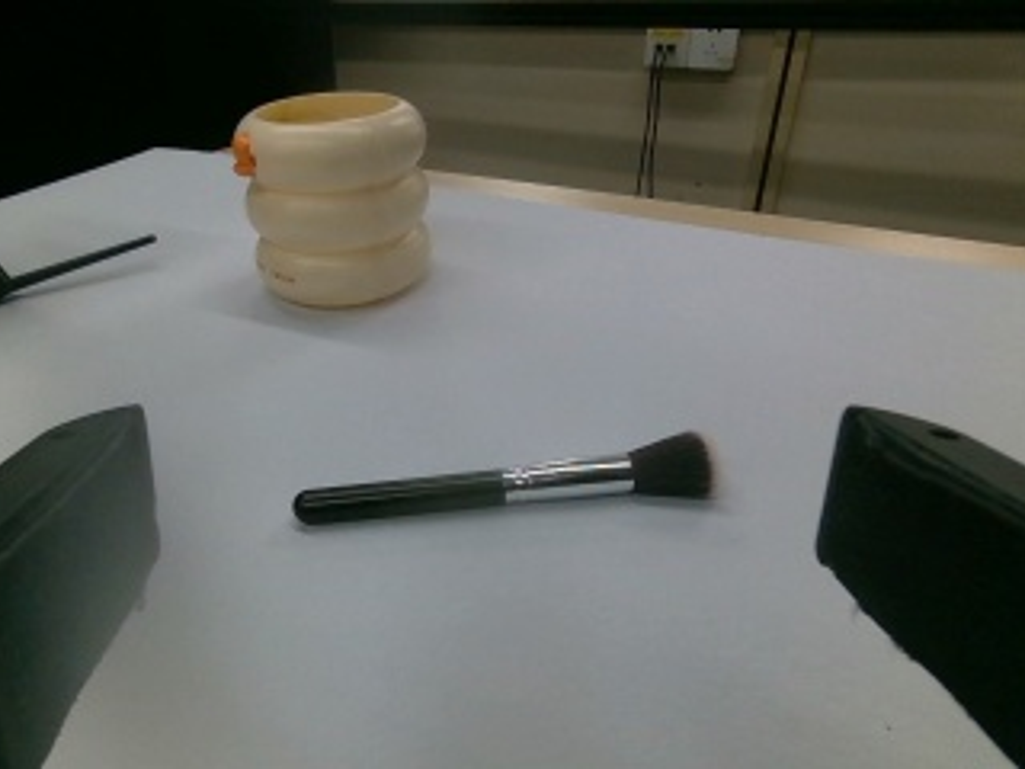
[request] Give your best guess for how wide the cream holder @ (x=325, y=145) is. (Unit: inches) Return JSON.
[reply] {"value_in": 3.7}
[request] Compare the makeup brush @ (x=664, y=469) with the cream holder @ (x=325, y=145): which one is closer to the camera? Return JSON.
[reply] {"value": "makeup brush"}
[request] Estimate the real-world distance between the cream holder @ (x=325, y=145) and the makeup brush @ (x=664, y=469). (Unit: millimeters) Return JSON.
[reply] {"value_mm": 215}
